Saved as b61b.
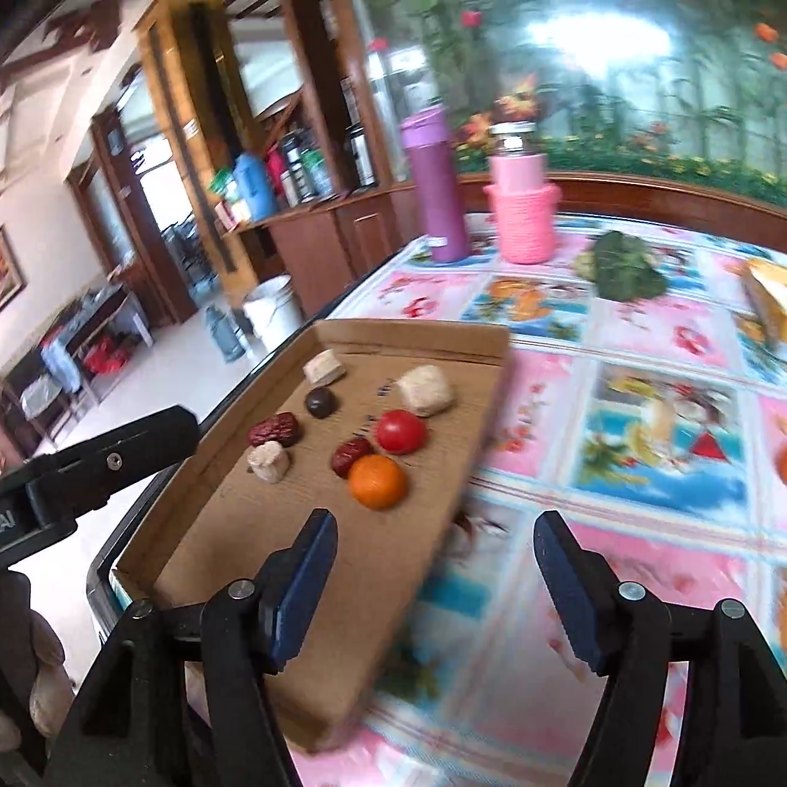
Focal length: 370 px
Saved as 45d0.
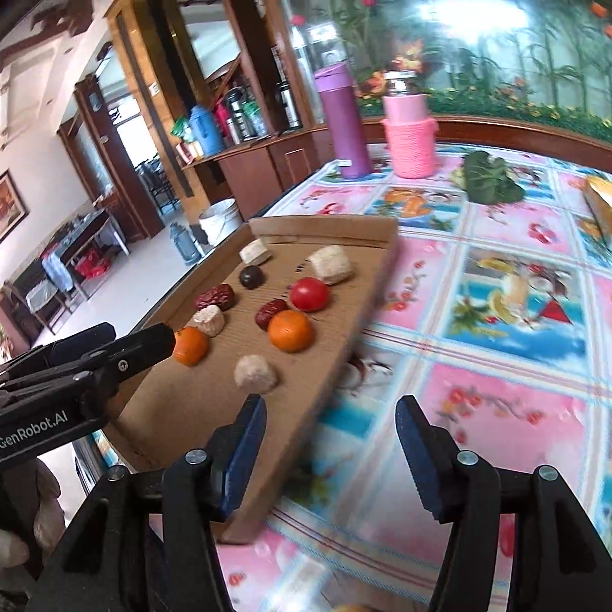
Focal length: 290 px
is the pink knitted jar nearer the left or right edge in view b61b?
right

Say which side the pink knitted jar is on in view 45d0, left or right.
right

